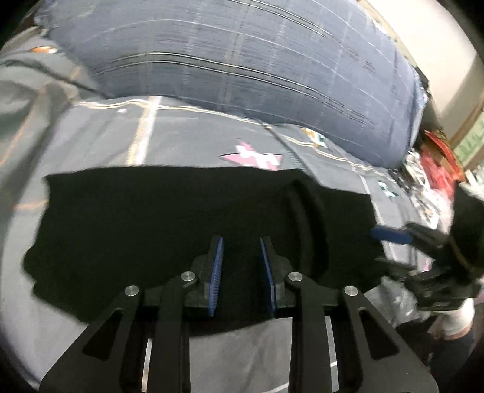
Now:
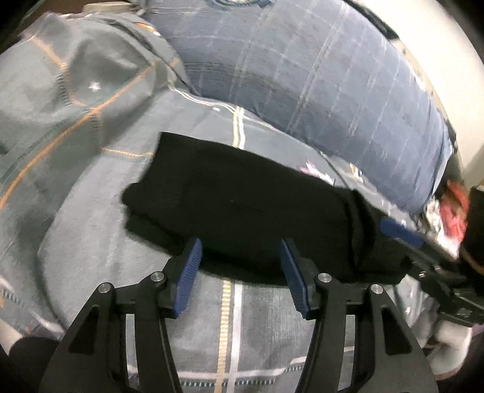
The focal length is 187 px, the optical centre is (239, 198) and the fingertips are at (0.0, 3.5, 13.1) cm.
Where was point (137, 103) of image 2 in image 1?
[36, 141]
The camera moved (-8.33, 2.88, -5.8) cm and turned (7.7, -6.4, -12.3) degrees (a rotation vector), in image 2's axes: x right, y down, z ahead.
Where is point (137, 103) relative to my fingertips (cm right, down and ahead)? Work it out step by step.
In image 1: (36, 141)
Lens distortion: too large to triangulate
Depth by eye: about 21.8 cm
Right of the camera: about -14.9 cm
Down from the camera: about -13.9 cm
Offset = (right, down, depth) - fingertips = (-14.9, -13.9, 21.8) - (0.0, 3.5, 13.1) = (-14.9, -17.4, 8.7) cm
Is that point where the fingertips would close? no
